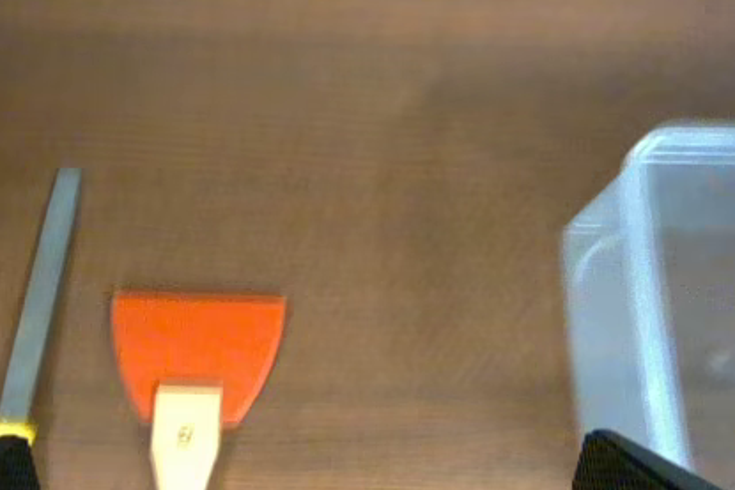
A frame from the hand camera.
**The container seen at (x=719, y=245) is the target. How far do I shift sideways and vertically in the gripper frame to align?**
It's 24.9 centimetres to the right and 7.1 centimetres down in the gripper's frame.

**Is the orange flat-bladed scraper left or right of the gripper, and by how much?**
Probably 6.2 centimetres to the left.

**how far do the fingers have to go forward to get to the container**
Estimated 24.4 centimetres.

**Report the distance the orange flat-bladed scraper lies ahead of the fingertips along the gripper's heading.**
That'd be 19.4 centimetres.

